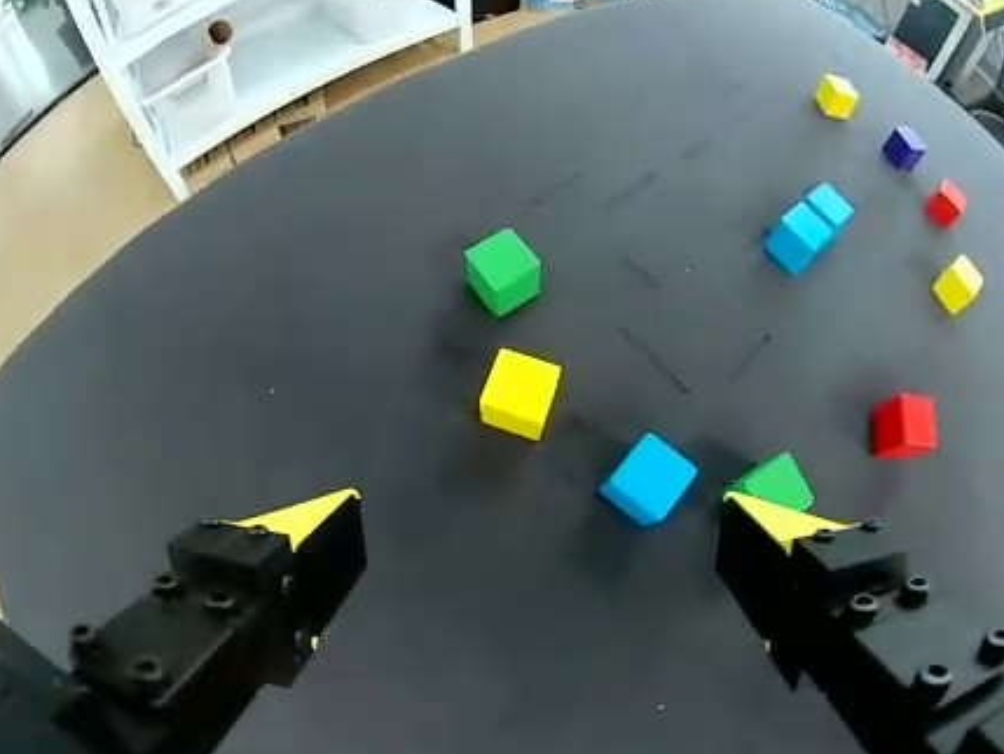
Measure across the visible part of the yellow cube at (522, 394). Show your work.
Real span ≈ 3.1 cm
Edges: (487, 383), (552, 405)
Span in the image = √((552 − 487)² + (405 − 383)²) = 69 px
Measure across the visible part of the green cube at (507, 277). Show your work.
Real span ≈ 4.0 cm
Edges: (484, 239), (523, 303)
Span in the image = √((523 − 484)² + (303 − 239)²) = 75 px
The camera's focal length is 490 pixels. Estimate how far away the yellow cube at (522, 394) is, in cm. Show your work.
Depth = focal length × real span ÷ span in the image = 490 × 3.1 ÷ 69 = 22.0 cm
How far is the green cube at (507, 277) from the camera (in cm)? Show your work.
Depth = focal length × real span ÷ span in the image = 490 × 4.0 ÷ 75 = 26.1 cm
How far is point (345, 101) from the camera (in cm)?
143.7
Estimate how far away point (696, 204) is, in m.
0.32
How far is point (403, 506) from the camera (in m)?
0.22
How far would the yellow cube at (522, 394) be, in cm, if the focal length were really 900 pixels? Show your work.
Depth = focal length × real span ÷ span in the image = 900 × 3.1 ÷ 69 = 40.4 cm
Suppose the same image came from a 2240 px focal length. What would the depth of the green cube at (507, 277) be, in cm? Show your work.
Depth = focal length × real span ÷ span in the image = 2240 × 4.0 ÷ 75 = 119.5 cm
